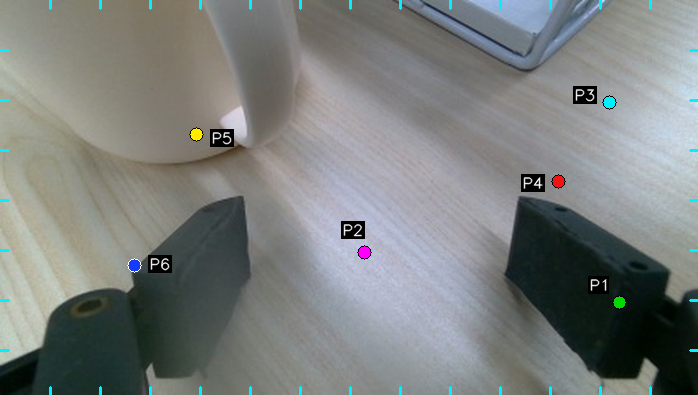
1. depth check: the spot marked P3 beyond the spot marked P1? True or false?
true
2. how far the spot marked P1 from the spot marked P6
It comes to 4.6 in.
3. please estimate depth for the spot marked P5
About 4.3 in.
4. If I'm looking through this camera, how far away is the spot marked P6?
Its depth is about 4.1 in.
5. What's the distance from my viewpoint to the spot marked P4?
I'd estimate 4.7 in.
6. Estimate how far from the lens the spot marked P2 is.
Looks like 4.2 in.
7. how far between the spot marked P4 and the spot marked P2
Approximately 2.7 in.
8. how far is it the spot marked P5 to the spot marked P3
They're about 5.9 in apart.
